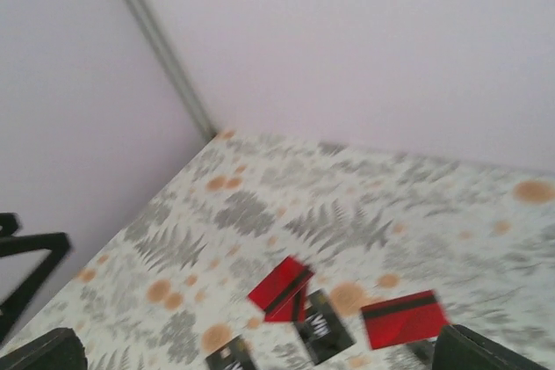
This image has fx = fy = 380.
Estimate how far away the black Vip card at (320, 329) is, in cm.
45.0
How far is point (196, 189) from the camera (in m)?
0.736
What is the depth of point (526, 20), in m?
0.358
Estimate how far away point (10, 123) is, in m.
0.587
